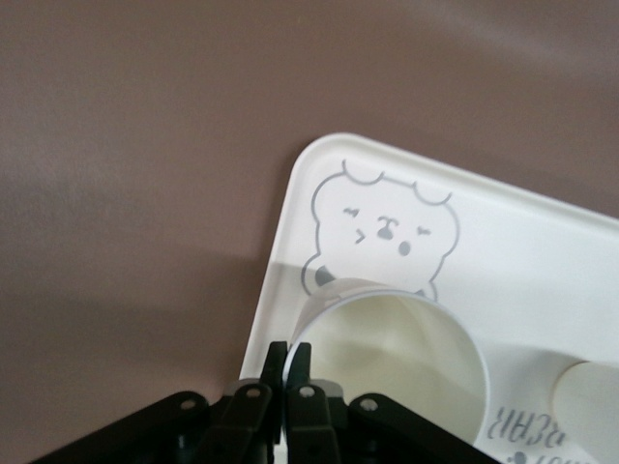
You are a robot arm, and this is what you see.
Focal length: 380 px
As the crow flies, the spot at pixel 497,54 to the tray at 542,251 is 14.3 centimetres.
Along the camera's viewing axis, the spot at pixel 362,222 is 24.0 centimetres out.
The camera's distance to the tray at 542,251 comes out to 26.5 centimetres.
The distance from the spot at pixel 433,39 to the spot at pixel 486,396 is 22.3 centimetres.
